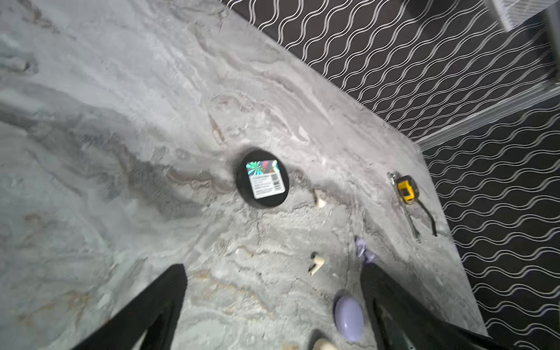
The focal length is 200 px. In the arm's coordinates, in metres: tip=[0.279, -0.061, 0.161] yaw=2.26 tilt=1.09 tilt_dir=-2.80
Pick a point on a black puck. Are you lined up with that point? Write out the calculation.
Black puck: pixel (261, 176)
Going straight down, the gripper lands at: (195, 281)
Offset right in the image ≈ 0.059 m
Offset up in the image ≈ 0.122 m
Image right, in the arm's axes = (cos(yaw), sin(yaw)) = (cos(2.26), sin(2.26)) = (-0.636, 0.772)
Image up, in the arm's axes = (-sin(yaw), cos(yaw)) = (-0.772, -0.636)
Move = offset right × image right + offset up × image up = 0.059 × (-0.636, 0.772) + 0.122 × (-0.772, -0.636) = (-0.132, -0.032) m
Target = tip + move = (0.279, -0.061) + (-0.132, -0.032) = (0.147, -0.093) m
Distance to move = √((-0.132)² + (-0.032)²) = 0.136 m
Lined up (within 0.02 m)? 0.136 ≥ 0.02, so no
